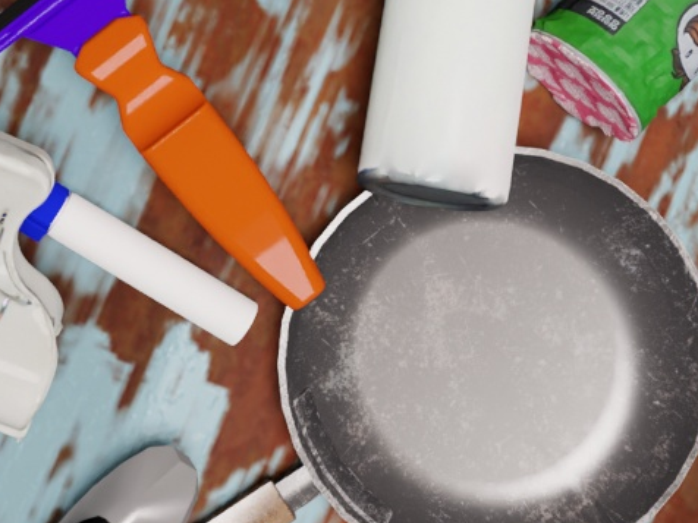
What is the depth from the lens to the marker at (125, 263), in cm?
62.6
